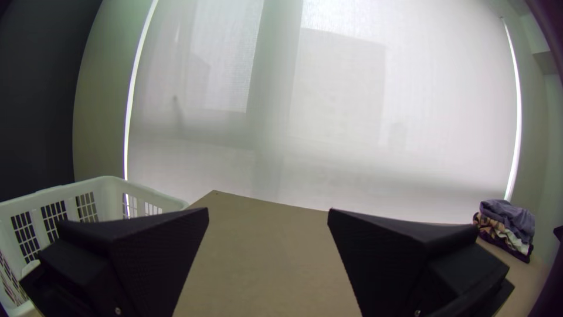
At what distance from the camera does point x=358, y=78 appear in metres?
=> About 0.530 metres.
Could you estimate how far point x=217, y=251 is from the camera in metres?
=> About 0.312 metres.
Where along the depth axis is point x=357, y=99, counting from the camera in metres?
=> About 0.541 metres.
